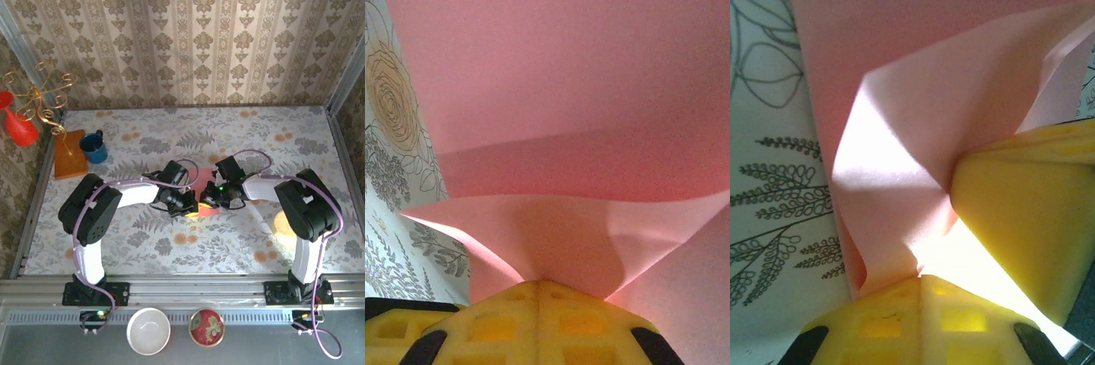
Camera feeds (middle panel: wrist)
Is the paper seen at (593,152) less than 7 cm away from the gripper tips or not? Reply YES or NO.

YES

